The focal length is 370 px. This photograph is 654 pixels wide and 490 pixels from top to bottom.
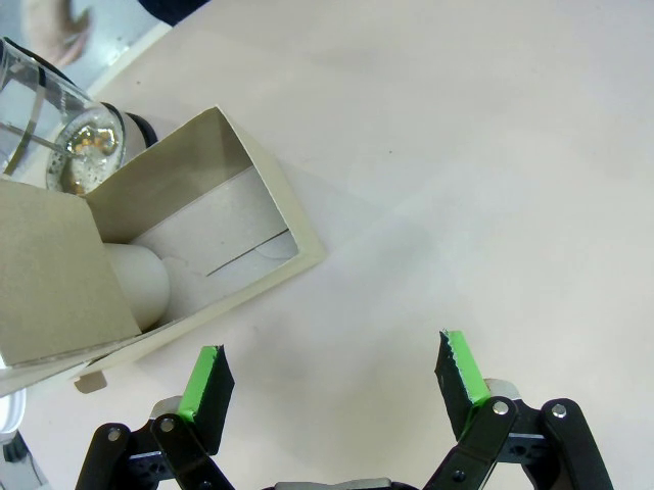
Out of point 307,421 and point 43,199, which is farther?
point 307,421

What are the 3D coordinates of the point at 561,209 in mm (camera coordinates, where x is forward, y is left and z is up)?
(221, -163, 28)

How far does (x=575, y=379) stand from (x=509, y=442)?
0.604 ft

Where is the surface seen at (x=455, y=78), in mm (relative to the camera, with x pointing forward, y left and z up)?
(238, -93, 125)

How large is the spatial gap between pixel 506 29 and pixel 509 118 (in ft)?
0.280

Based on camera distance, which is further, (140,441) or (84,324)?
(84,324)

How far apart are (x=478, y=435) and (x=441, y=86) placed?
0.234m

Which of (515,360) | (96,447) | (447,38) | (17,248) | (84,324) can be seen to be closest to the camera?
(96,447)

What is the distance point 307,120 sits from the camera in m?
0.251

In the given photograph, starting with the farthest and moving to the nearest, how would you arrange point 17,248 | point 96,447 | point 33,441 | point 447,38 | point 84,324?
point 33,441
point 447,38
point 84,324
point 17,248
point 96,447

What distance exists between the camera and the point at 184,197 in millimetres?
241

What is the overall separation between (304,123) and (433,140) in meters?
0.091

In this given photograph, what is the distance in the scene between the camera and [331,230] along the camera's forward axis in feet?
0.794

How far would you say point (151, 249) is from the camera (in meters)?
0.259

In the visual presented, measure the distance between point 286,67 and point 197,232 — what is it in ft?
0.459

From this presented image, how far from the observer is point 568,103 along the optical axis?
0.224 meters

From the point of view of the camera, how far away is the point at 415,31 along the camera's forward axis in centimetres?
24.5

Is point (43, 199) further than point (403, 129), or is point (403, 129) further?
point (403, 129)

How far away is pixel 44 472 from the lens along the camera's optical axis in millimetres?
264

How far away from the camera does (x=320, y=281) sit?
0.240 meters

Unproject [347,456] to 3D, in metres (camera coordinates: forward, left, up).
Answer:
(0.228, -0.015, -0.142)

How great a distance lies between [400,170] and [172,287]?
18.1 cm

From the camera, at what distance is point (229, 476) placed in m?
0.237
